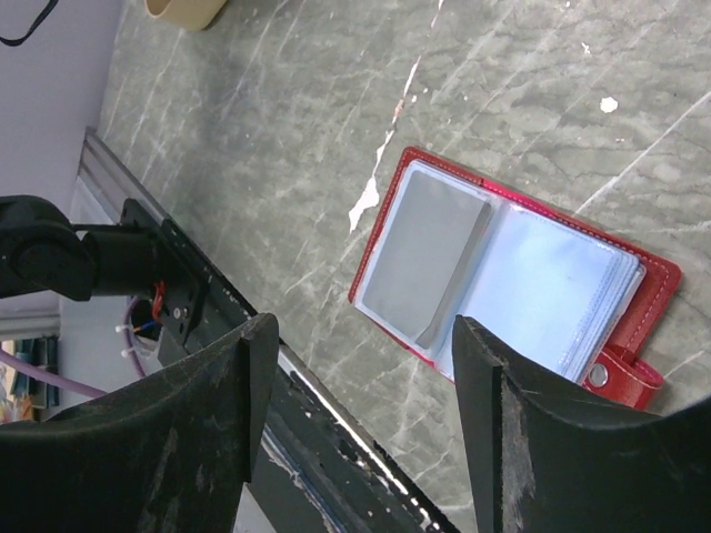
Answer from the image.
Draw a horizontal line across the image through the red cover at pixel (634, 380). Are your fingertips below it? No.
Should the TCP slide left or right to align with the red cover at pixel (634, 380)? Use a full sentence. In the photo, the red cover at pixel (634, 380) is found to the right of the gripper.
